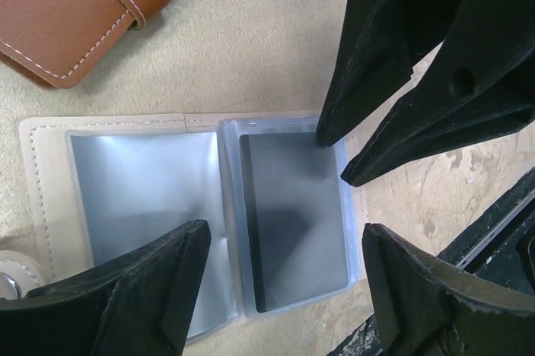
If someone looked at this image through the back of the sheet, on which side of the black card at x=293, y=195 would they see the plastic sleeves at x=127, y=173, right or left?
right
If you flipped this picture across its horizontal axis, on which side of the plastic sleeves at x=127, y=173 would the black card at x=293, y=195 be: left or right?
right
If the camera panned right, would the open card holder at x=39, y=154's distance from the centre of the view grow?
yes
